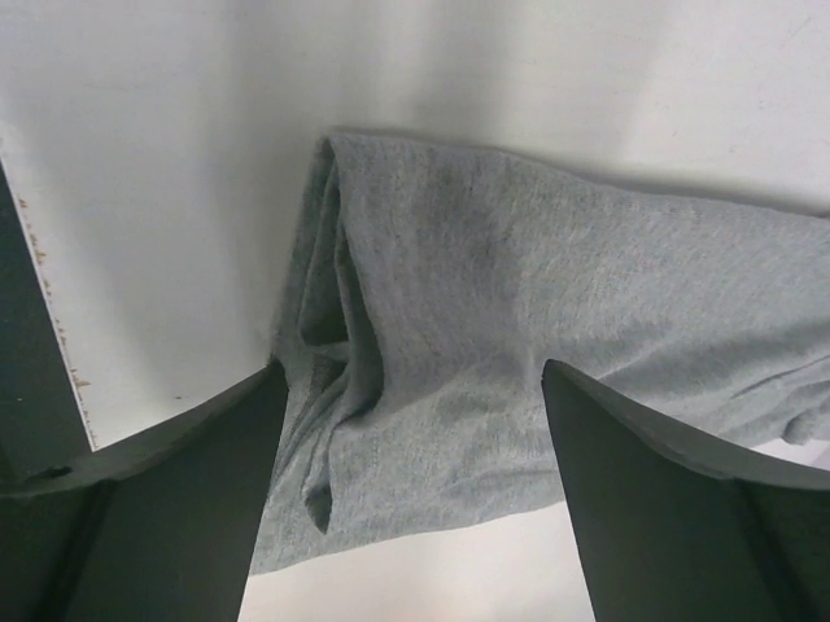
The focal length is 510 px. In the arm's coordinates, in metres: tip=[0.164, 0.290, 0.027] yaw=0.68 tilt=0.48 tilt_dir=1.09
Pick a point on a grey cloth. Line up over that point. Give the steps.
Grey cloth: at (454, 268)
Going straight down, the gripper lands at: (411, 377)
Offset right in the picture ≈ 0.017 m
Offset up in the picture ≈ 0.030 m
Picture right, in the arm's axes = (cos(yaw), sin(yaw)) = (cos(0.68), sin(0.68)) = (0.778, 0.629)
Picture up, in the arm's axes = (-sin(yaw), cos(yaw)) = (-0.629, 0.778)
Move = offset right * picture right + offset up * picture up = 0.017 * (0.778, 0.629) + 0.030 * (-0.629, 0.778) = (-0.006, 0.034) m
New position = tip + move = (0.164, 0.290) + (-0.006, 0.034) = (0.158, 0.324) m
Length of the move = sqrt((-0.006)^2 + 0.034^2) = 0.035 m
Lined up to begin with (within 0.02 m)? 0.035 >= 0.02, so no
